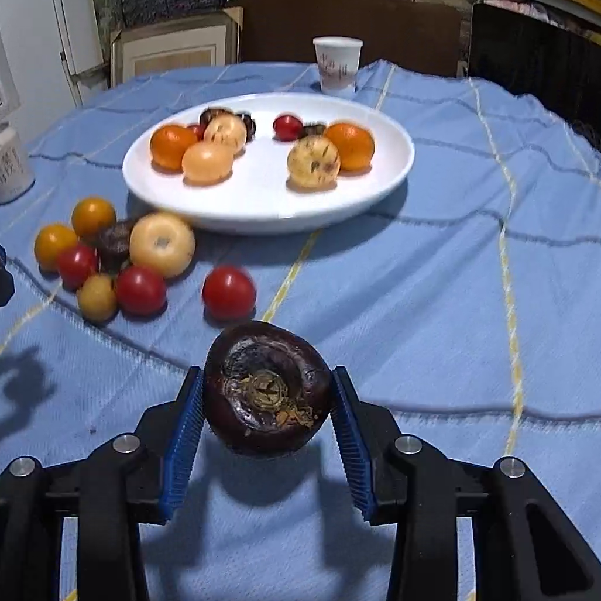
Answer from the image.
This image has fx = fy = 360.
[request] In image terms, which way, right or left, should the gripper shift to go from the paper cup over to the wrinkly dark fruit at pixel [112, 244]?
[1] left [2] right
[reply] 1
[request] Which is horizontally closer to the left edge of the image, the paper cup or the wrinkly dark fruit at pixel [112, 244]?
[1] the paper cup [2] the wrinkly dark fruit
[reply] 2
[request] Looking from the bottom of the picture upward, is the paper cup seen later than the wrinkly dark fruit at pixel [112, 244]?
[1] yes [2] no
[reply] 1
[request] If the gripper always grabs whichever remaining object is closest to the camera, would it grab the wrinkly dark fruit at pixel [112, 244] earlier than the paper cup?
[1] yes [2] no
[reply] 1
